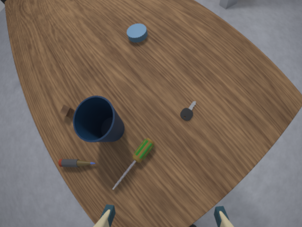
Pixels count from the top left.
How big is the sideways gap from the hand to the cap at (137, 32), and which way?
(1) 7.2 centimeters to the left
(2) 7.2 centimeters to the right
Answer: (1)
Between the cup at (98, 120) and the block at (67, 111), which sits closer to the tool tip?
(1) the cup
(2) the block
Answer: (1)
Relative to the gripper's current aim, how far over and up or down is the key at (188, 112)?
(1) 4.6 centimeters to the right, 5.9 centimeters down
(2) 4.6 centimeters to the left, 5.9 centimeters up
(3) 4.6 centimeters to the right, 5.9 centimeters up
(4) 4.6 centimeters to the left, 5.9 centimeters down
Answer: (3)
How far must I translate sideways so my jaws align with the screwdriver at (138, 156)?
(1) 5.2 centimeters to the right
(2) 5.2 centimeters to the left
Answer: (2)
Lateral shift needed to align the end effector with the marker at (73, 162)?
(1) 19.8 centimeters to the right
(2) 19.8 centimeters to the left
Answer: (2)
